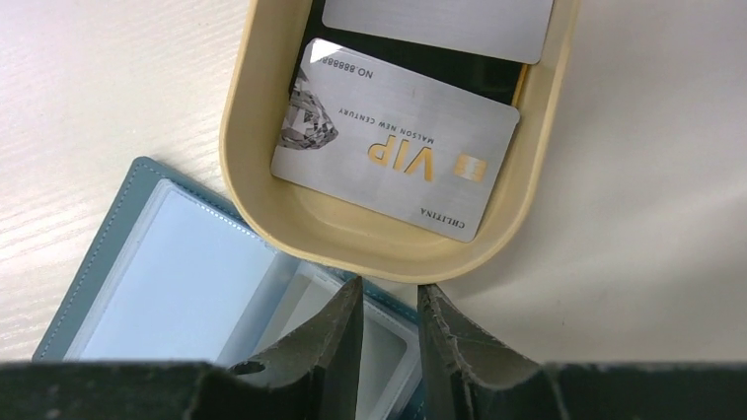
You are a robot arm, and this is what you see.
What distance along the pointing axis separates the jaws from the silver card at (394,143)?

51 millimetres

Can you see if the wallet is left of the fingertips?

yes

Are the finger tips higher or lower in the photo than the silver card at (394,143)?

lower

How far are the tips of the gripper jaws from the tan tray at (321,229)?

37 millimetres

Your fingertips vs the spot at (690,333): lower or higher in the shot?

higher

